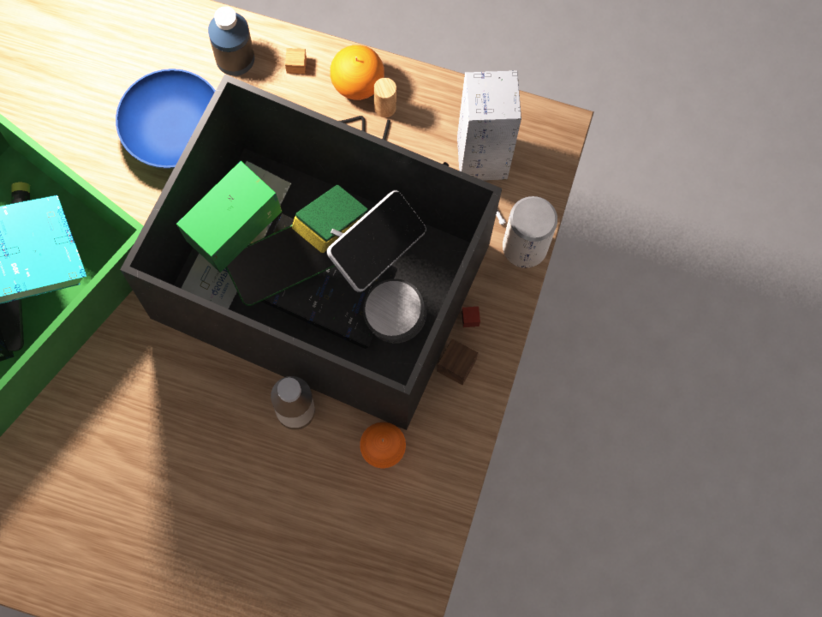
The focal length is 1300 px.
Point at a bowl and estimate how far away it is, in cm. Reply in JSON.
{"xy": [162, 115], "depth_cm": 194.2}
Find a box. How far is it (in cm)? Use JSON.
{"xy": [488, 123], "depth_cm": 173.5}
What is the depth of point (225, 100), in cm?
174.8
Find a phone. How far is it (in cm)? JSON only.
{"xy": [275, 266], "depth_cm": 175.6}
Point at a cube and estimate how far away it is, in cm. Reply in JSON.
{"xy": [457, 362], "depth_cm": 180.1}
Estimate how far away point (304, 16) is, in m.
2.89
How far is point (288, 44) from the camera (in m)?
1.98
